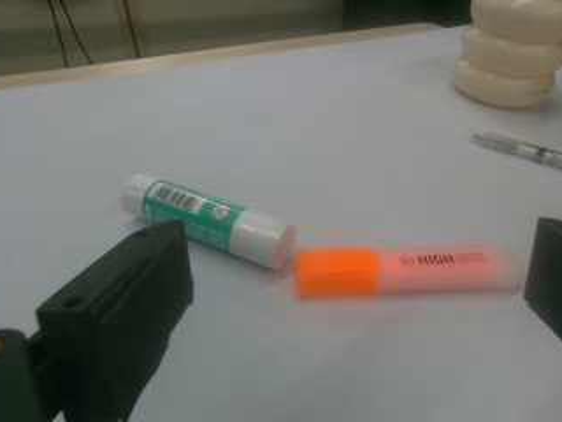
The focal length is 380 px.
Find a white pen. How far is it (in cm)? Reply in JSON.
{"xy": [497, 143], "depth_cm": 31.5}
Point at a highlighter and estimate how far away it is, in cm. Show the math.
Location: (338, 271)
Edge pixels: (411, 249), (411, 291)
Apparent size = 291 − 249 = 42 px
True size ≈ 2.2 cm
Distance from the camera = focal length × true size / apparent size = 380 × 2.2 / 42 = 19.9 cm
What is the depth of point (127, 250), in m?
0.08
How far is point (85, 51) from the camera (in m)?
1.25
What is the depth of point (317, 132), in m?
0.32
